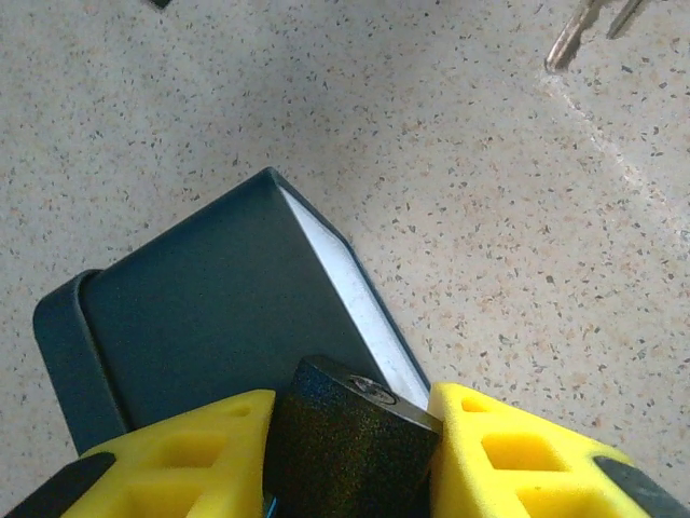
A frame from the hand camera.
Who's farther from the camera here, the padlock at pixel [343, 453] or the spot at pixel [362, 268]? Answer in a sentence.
Comparing how far the padlock at pixel [343, 453] and the spot at pixel [362, 268] are from the camera, the farther is the spot at pixel [362, 268].
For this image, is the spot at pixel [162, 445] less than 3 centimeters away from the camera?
No
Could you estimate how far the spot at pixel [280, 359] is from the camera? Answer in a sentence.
From the lens, the spot at pixel [280, 359] is about 9.7 centimeters away.
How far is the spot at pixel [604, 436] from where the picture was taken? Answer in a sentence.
The spot at pixel [604, 436] lies at roughly 19.0 centimeters from the camera.
